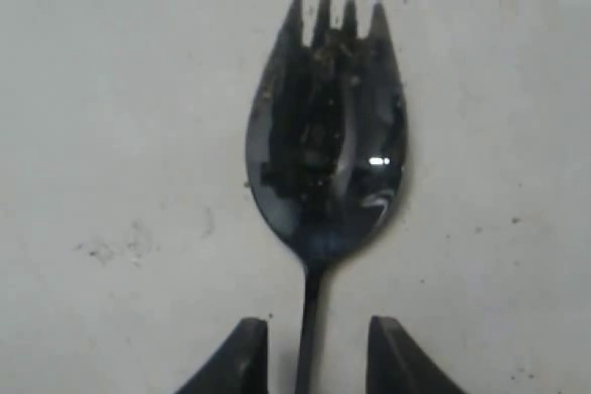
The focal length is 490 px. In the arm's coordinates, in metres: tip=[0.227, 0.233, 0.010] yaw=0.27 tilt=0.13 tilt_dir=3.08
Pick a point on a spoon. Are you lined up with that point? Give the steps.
Spoon: at (327, 131)
Spot straight below the gripper: (327, 311)
Offset right in the picture ≈ 0.000 m
Offset up in the picture ≈ 0.052 m
Picture right, in the arm's axes = (cos(yaw), sin(yaw)) = (cos(0.27), sin(0.27)) = (0.964, 0.267)
Picture up, in the arm's axes = (-sin(yaw), cos(yaw)) = (-0.267, 0.964)
Move = offset right * picture right + offset up * picture up = 0.000 * (0.964, 0.267) + 0.052 * (-0.267, 0.964) = (-0.014, 0.050) m
Goal = tip + move = (0.227, 0.233) + (-0.014, 0.050) = (0.213, 0.283) m
Distance to move = sqrt((-0.014)^2 + 0.050^2) = 0.052 m
Lined up (within 0.02 m)? 0.052 >= 0.02, so no
